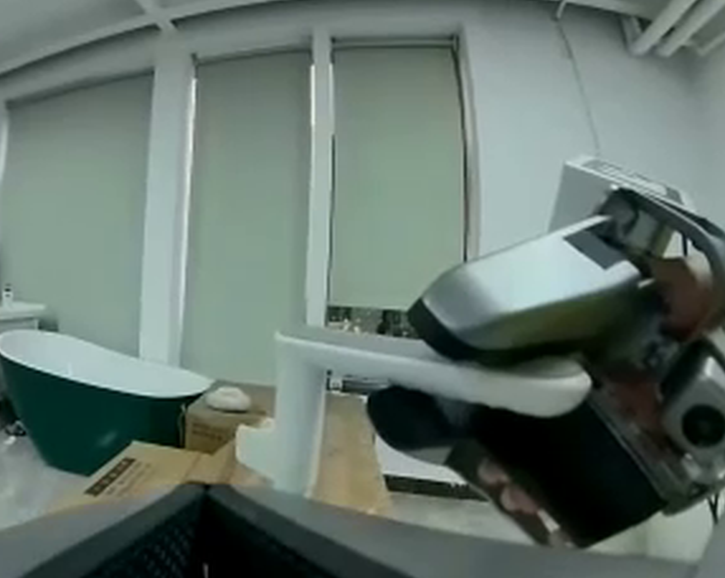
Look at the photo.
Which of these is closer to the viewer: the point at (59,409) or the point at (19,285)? The point at (59,409).
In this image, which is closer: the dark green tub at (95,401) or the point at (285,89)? The dark green tub at (95,401).
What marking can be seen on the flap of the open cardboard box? There is a dark printed strip with blocky marks on it.
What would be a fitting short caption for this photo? Gripper holding a white part in a bright room
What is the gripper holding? a white, bent plastic-looking piece
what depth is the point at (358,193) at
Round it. 2.2 metres.
